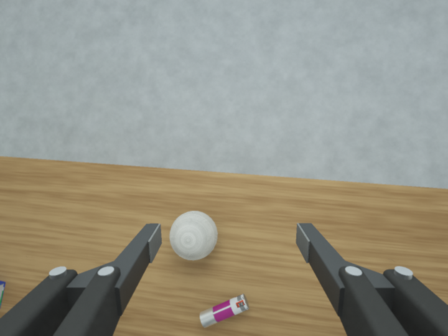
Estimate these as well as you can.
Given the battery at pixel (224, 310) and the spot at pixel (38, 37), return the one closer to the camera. the battery at pixel (224, 310)
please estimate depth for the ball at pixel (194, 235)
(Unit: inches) approximately 12.7 in
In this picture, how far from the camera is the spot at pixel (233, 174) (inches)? approximately 15.2 in
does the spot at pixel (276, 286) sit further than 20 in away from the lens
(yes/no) no
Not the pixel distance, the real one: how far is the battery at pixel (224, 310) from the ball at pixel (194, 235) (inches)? approximately 5.0 in
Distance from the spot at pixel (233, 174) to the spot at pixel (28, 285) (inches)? approximately 14.9 in
